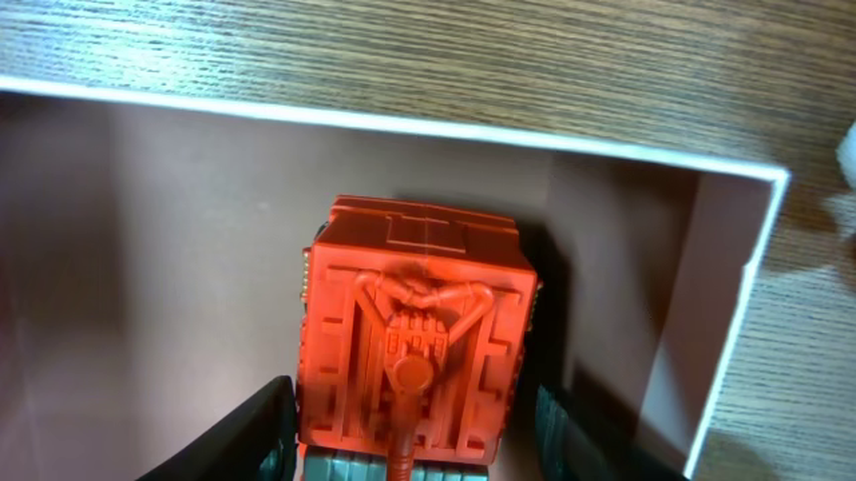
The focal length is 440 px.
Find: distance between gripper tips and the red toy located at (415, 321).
Approx. 23 millimeters.

